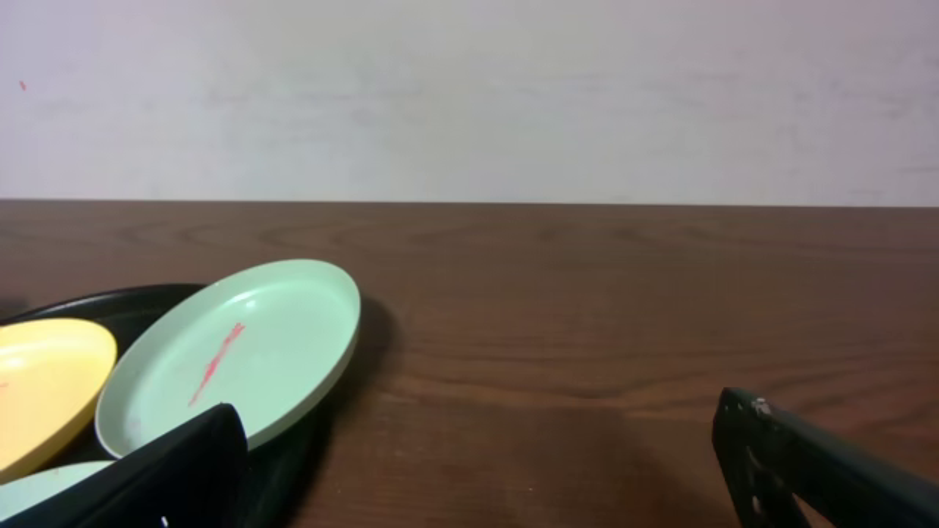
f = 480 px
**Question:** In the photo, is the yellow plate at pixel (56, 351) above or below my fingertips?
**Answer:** Above

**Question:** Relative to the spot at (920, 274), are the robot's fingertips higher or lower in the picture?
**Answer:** Lower

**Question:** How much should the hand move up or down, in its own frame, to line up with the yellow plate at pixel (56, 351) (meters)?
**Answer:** Down: 0.15 meters

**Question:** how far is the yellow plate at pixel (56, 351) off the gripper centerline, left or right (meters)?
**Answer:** Left: 0.33 meters

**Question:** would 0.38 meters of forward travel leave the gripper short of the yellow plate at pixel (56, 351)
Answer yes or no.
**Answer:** No

